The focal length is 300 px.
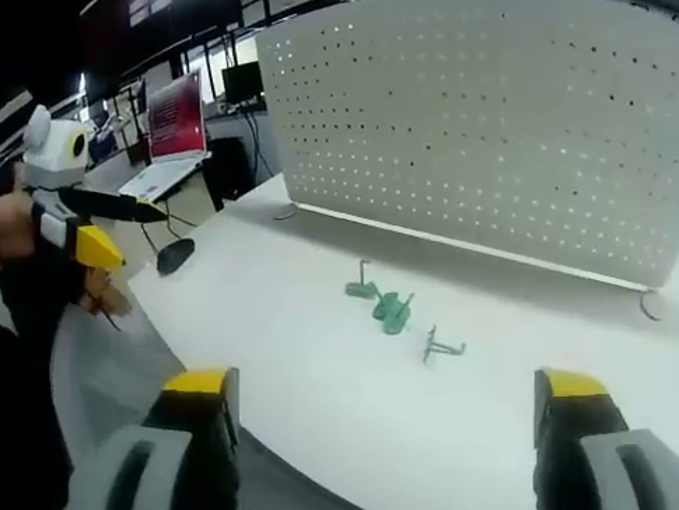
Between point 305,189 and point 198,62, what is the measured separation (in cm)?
649.4

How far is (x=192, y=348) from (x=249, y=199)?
0.44m

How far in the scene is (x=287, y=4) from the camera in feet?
10.70

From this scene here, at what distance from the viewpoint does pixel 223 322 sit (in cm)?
40.0

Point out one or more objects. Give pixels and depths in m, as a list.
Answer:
- laptop (175, 135): 0.756 m
- dark mouse (174, 257): 0.542 m
- white table (504, 422): 0.218 m
- white perforated mounting plate (490, 128): 0.299 m

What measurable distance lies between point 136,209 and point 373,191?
36.4 cm

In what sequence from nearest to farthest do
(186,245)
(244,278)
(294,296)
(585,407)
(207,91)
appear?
(585,407) < (294,296) < (244,278) < (186,245) < (207,91)

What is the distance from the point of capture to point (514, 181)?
0.32m

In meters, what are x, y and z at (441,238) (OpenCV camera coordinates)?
(0.161, -0.025, 0.449)

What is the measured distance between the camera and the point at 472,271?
1.276ft

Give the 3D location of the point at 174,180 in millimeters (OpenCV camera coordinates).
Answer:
(-432, -181, 662)

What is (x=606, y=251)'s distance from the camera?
10.93 inches

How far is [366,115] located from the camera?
397 mm

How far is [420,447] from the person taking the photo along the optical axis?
0.22 metres

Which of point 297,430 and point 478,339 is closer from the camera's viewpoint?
point 297,430

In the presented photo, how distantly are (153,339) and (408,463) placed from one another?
40.0 cm

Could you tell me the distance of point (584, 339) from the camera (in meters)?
0.25

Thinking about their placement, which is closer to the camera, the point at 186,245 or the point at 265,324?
the point at 265,324
